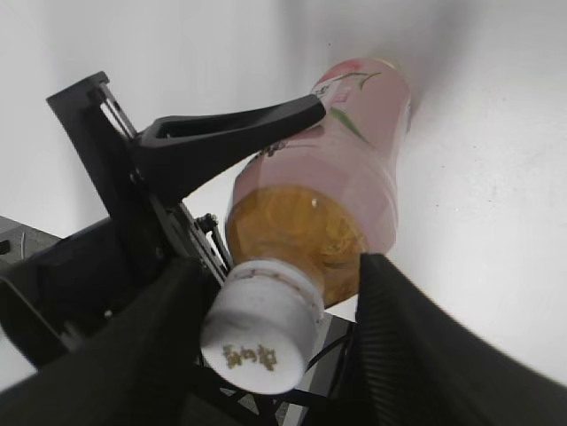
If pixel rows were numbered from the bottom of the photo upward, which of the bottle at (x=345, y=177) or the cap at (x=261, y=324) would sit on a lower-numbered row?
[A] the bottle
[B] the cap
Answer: [B]
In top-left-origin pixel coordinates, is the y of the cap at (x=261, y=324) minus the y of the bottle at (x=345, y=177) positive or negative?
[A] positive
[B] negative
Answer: [A]
